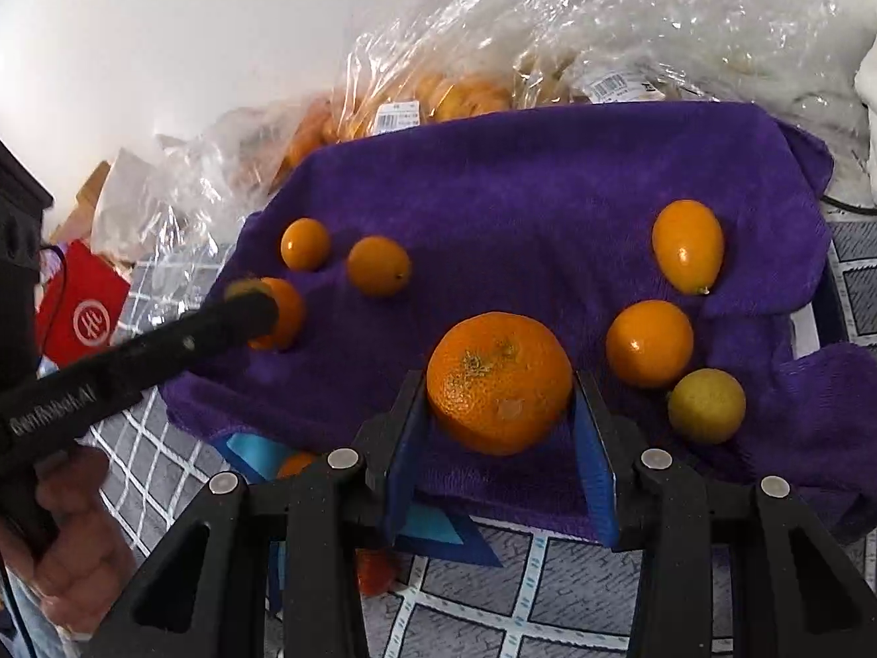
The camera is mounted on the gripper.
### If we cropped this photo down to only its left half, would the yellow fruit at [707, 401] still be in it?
no

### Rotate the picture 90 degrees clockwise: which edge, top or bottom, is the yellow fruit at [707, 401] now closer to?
bottom

